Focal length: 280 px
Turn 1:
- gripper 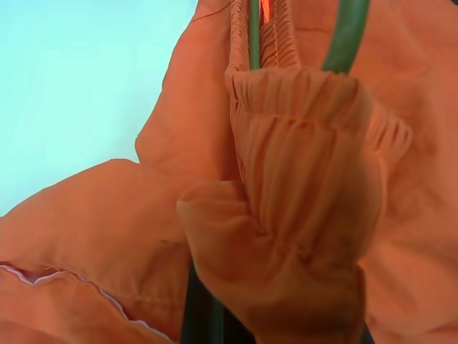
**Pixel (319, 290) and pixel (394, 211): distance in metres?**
0.066 m.

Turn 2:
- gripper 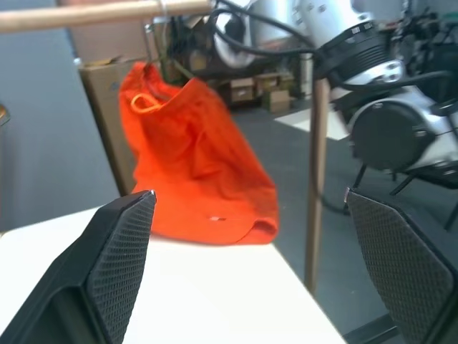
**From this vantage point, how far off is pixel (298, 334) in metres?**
0.261 m.

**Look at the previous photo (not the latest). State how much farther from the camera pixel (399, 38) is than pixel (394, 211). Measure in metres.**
0.024 m.

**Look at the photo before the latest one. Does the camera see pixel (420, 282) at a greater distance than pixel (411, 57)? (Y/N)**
N.

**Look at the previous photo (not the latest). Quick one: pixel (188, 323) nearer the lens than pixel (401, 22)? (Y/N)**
Y.

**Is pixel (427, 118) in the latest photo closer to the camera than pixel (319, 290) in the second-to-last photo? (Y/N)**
N.

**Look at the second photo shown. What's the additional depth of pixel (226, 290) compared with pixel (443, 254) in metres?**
0.252 m.

